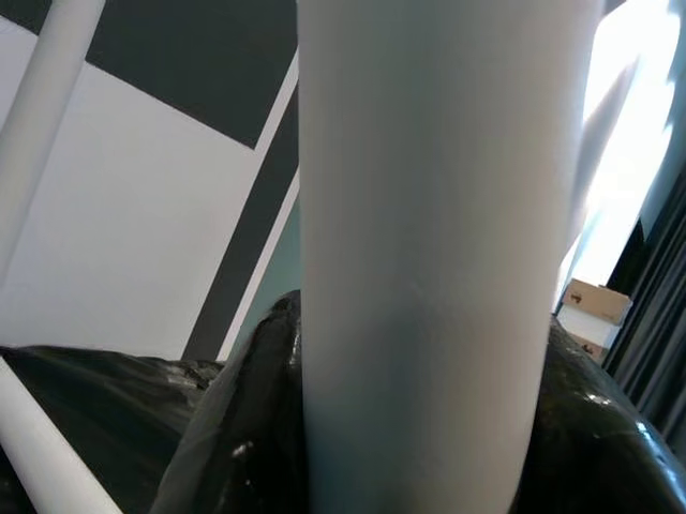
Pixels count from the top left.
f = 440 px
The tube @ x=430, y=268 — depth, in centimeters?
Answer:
Approximately 5.3 cm.
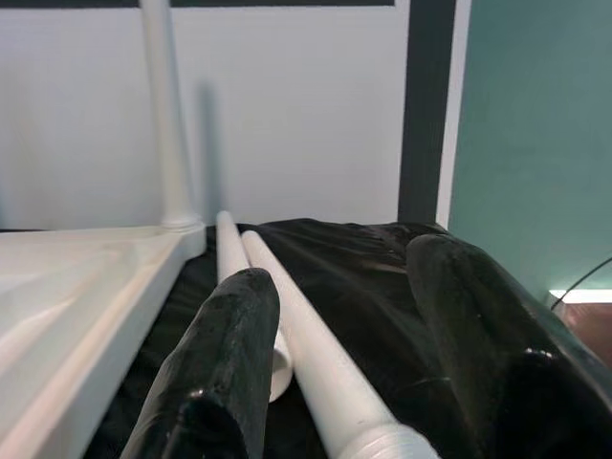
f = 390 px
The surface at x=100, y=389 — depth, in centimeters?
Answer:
Approximately 23.6 cm.
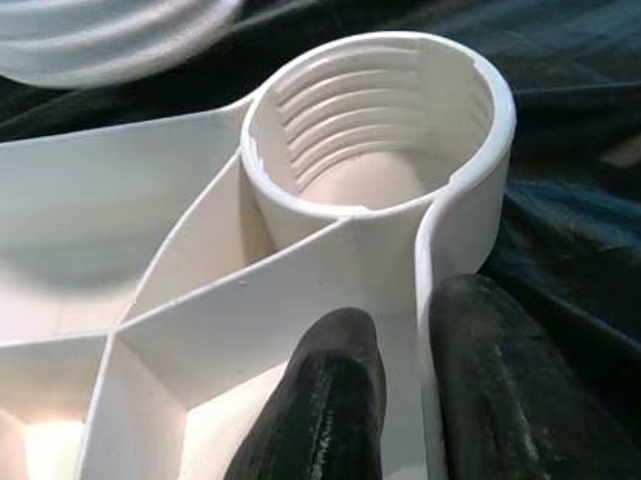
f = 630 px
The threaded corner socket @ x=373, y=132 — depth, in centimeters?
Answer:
Approximately 15.2 cm.
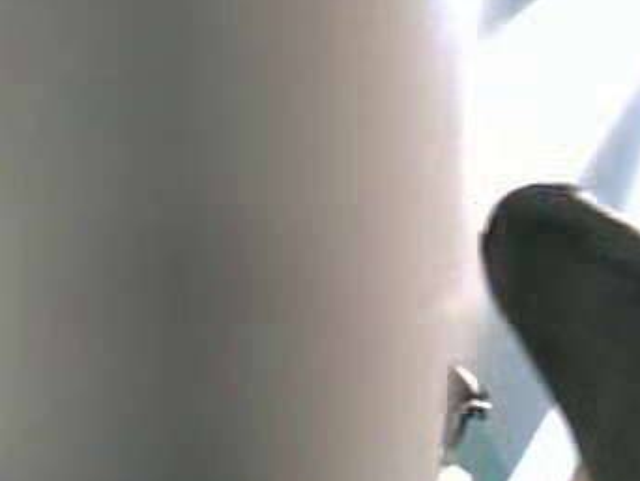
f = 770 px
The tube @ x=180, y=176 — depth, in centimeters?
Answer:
Approximately 5.6 cm.
